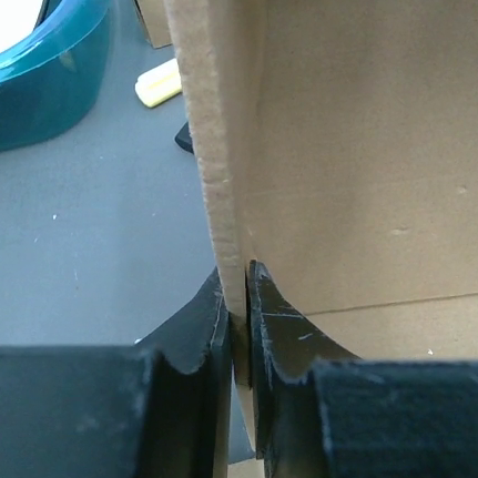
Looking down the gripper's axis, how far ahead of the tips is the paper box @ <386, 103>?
The paper box @ <386, 103>: 4.3 cm.

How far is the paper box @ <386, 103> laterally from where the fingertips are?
Should be 4.9 cm right.

